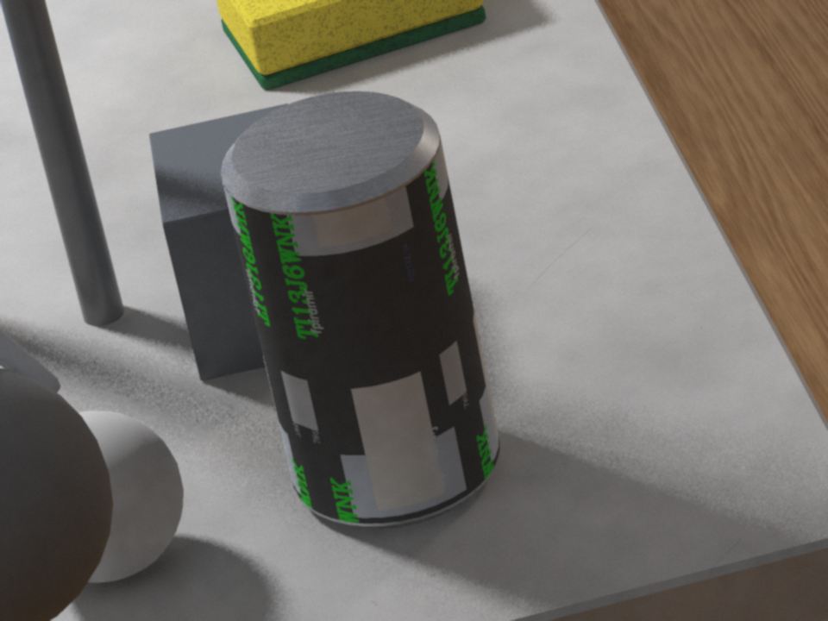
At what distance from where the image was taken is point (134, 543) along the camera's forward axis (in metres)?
1.100

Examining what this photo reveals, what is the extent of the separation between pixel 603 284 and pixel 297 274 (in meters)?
0.176

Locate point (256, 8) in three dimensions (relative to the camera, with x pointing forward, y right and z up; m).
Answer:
(1.365, -0.059, 0.113)

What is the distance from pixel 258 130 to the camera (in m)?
1.095

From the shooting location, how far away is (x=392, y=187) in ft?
3.481

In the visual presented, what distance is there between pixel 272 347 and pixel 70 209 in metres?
0.153

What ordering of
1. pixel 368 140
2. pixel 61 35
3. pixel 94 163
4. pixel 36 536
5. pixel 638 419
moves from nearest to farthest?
pixel 36 536, pixel 368 140, pixel 638 419, pixel 94 163, pixel 61 35

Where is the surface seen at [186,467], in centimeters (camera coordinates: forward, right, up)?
(117.1, -7.3, -5.0)

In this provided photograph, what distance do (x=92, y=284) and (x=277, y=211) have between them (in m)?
0.195

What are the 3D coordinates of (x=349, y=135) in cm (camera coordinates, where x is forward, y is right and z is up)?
(108.3, -1.9, 5.2)

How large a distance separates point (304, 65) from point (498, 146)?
101 millimetres

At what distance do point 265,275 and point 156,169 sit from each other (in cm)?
13.9

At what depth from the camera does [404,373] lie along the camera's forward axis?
1091mm

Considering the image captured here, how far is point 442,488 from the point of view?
3.661ft

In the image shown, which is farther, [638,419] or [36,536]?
[638,419]

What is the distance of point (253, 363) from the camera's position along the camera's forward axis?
1210 mm

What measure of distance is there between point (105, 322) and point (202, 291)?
0.226 ft

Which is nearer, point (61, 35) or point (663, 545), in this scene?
point (663, 545)

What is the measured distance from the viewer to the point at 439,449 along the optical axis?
1109 millimetres

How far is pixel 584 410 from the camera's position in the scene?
3.804 feet

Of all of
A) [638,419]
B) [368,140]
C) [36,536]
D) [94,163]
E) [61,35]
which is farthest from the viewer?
[61,35]

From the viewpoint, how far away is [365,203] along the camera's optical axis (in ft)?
3.473
